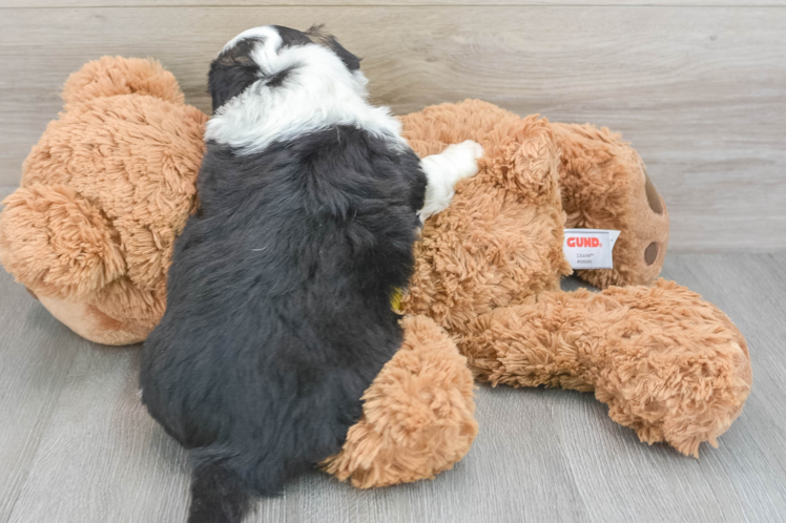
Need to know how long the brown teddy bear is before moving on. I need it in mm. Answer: 435 mm
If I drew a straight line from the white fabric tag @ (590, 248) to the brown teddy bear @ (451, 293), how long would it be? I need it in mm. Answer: 115 mm
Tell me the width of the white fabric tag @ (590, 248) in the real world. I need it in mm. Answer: 34 mm
